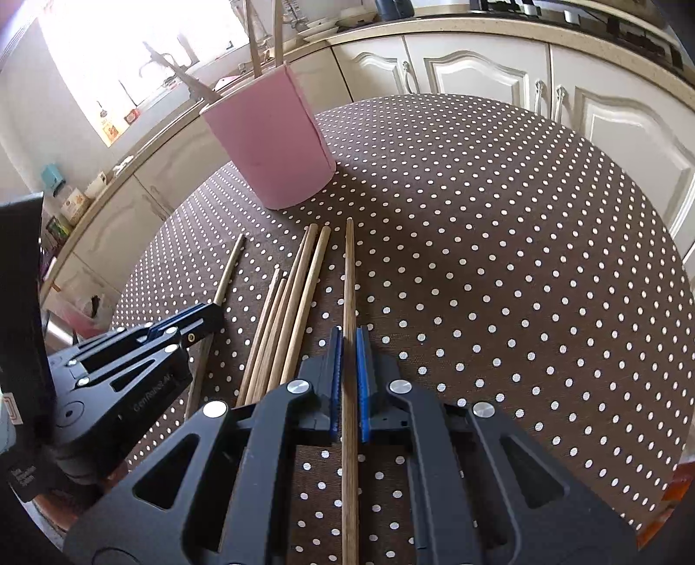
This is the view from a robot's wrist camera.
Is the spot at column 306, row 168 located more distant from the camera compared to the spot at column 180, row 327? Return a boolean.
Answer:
True
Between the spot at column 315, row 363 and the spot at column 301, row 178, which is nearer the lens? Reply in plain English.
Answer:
Pretty sure it's the spot at column 315, row 363.
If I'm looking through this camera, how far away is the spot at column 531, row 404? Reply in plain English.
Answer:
Roughly 85 millimetres.
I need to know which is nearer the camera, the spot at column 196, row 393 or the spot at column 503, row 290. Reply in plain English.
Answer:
The nearer one is the spot at column 503, row 290.
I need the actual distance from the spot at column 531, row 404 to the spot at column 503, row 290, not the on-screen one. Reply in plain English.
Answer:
I'd say 60 millimetres.
